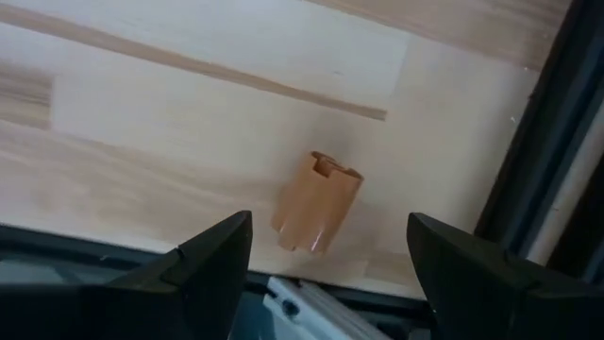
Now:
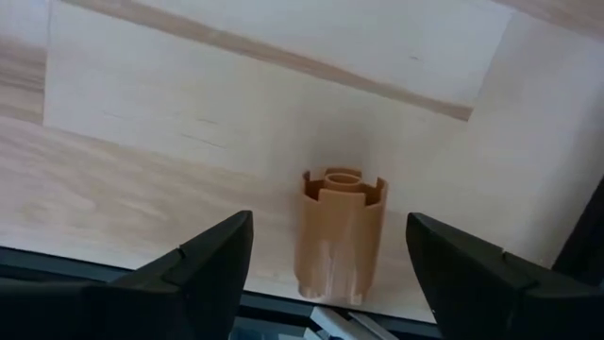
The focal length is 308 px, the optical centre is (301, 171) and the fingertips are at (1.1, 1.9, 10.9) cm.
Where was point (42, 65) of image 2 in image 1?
[47, 85]
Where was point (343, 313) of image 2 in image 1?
[295, 281]
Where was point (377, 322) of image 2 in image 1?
[325, 290]
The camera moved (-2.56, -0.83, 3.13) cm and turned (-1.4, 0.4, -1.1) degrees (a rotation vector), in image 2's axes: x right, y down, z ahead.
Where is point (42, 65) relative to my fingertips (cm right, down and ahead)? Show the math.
In image 1: (47, 85)
Lens distortion: small
With the camera's turn undone = (47, 85) rotated by (1.4, -0.4, 1.1) degrees = (43, 71)
Parallax in y = 71 - 65 = 6 px, too small to triangulate
Depth by eye ~ 10.4 cm
Right of the camera = (x - centre x) * depth / focal length = (42 - 301) * 10.4 / 308 = -8.7 cm
Down from the camera = (y - centre y) * depth / focal length = (65 - 171) * 10.4 / 308 = -3.6 cm
From the fingertips = (right, down, depth) - fingertips = (-8.7, -3.6, 10.4) - (1.1, 1.9, 10.9) = (-9.8, -5.5, -0.5) cm
Between the fingers? no
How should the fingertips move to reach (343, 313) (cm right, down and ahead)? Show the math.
In image 1: (295, 281)
Lens distortion: small
With the camera's turn undone = (295, 281) rotated by (1.4, -0.4, 1.1) degrees = (291, 272)
Parallax in x = 291 - 343 = -52 px
Pixels from centre = 291 - 301 = -10 px
Depth = (focal length * move right - pixels from centre * move ahead) / parallax = (308 * (-2.56) - (-10) * 3.13) / (-52) = (-788.48 - (-31.3)) / (-52) = -757.18 / (-52) = 14.6 cm
Right of the camera = (x - centre x) * depth / focal length = (343 - 301) * 14.6 / 308 = 2.0 cm
Down from the camera = (y - centre y) * depth / focal length = (313 - 171) * 14.6 / 308 = 6.7 cm
From the fingertips = (right, down, depth) - fingertips = (2.0, 6.7, 14.6) - (1.1, 1.9, 10.9) = (0.9, 4.8, 3.7) cm
Between the fingers? no
